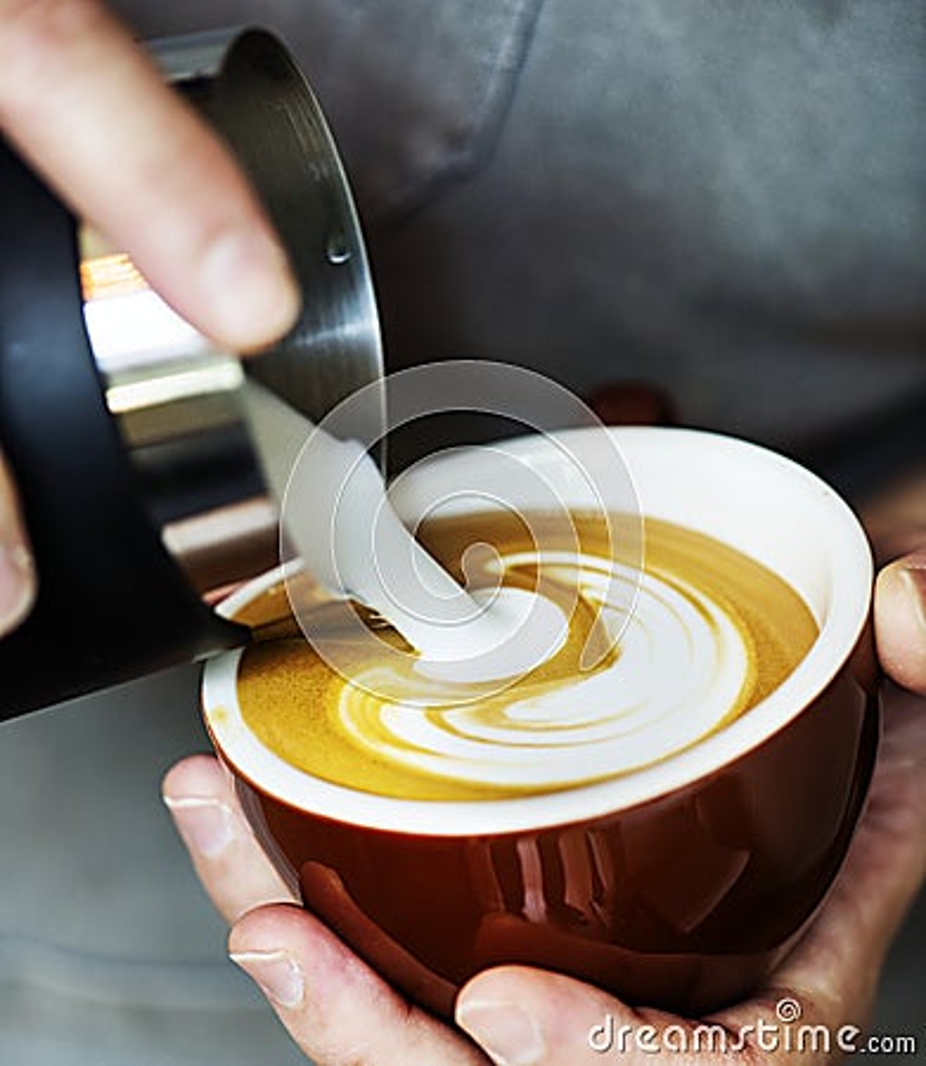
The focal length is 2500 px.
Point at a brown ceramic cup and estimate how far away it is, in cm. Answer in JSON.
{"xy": [626, 839], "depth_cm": 38.7}
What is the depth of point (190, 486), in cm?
38.8
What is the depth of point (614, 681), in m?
0.437
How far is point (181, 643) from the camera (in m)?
0.399
